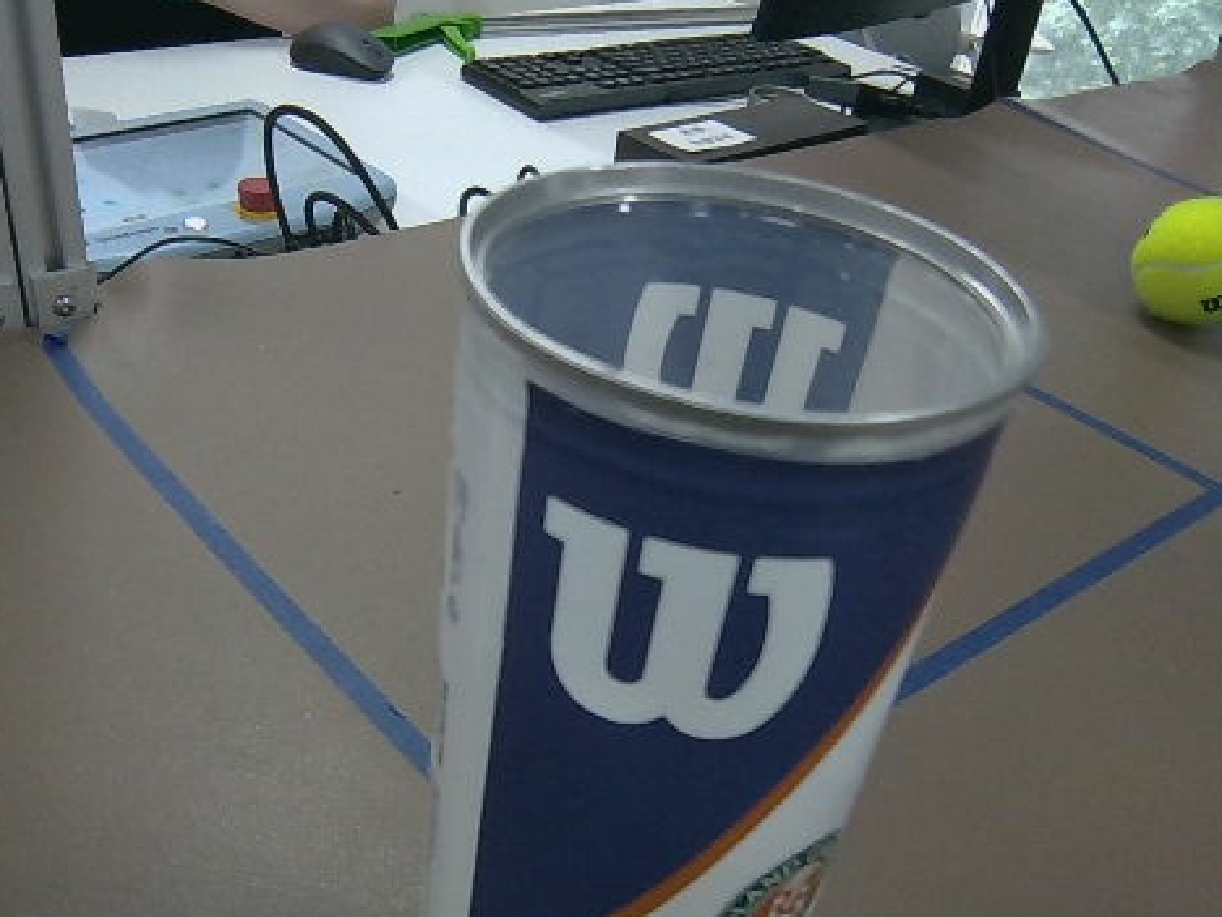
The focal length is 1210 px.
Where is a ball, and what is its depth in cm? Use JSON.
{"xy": [1202, 254], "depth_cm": 64.7}
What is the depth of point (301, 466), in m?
0.489
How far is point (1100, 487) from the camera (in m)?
0.538
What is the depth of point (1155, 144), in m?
0.945
